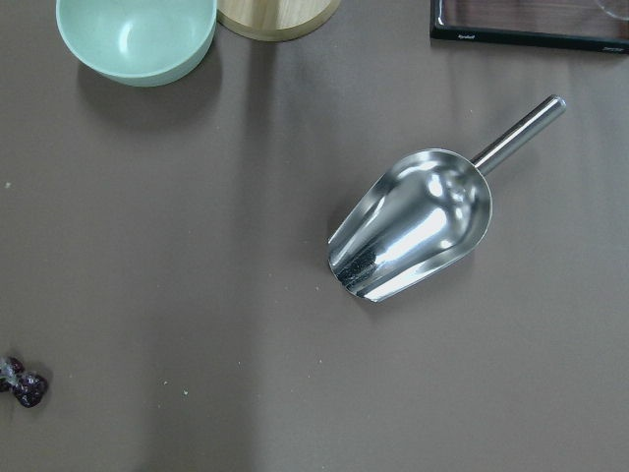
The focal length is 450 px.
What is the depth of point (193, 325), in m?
0.397
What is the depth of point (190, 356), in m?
0.392
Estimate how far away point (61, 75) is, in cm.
43.1
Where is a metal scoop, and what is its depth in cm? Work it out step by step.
Location: (423, 216)
Edge pixels: (349, 291), (518, 122)
Size in pixels = sqrt((518 - 349)**2 + (291 - 122)**2) = 239 px
Physical size ~ 20.3 cm
Depth = focal length * physical size / size in pixels = 450 * 20.3 / 239 = 38.2 cm
